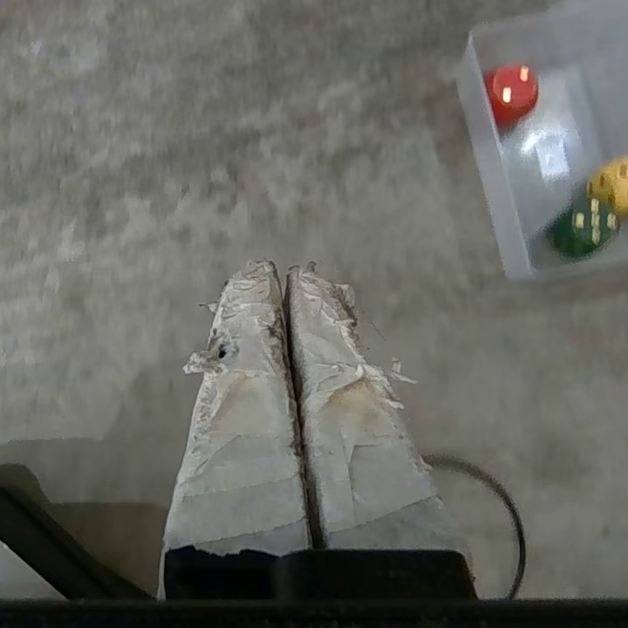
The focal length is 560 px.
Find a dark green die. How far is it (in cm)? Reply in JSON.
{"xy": [585, 225], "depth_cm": 56.6}
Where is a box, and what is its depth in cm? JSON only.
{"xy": [601, 119], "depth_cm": 63.0}
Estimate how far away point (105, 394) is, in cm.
63.6
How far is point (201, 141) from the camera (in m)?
0.66
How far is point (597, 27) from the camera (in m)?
0.64
